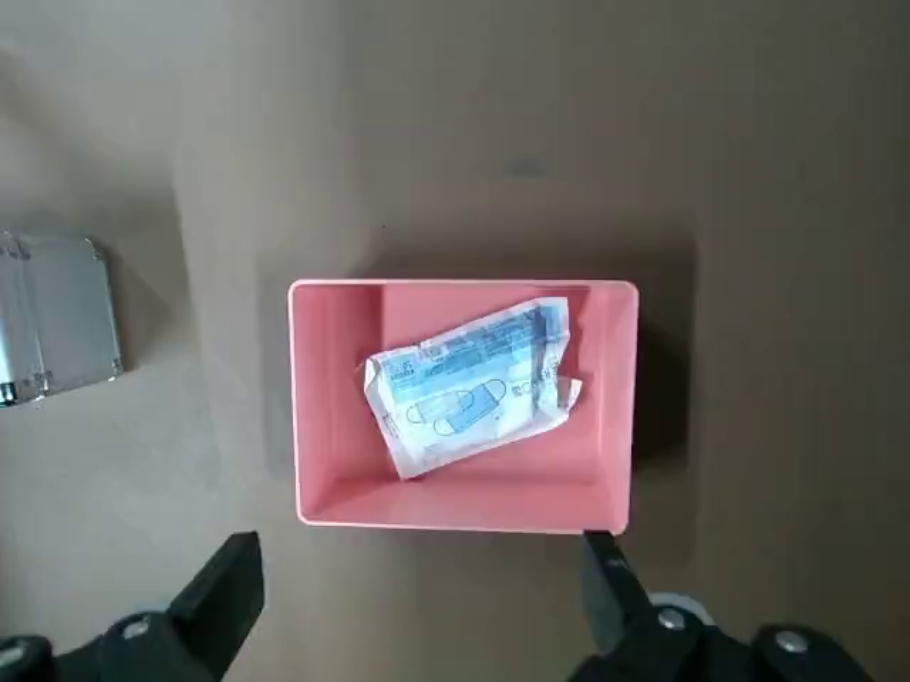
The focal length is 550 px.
Operator: How much approach distance remains between the fingertips and the wrapped new mask?
Robot: 16.9 in from the fingertips.
Operator: Distance from the jaw tips to the pink box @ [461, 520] along the approach axis?
Robot: Looks like 14.5 in.
Operator: Find the left/right offset of the wrapped new mask relative to the tips of the gripper.
Robot: It comes to 1.1 in right.
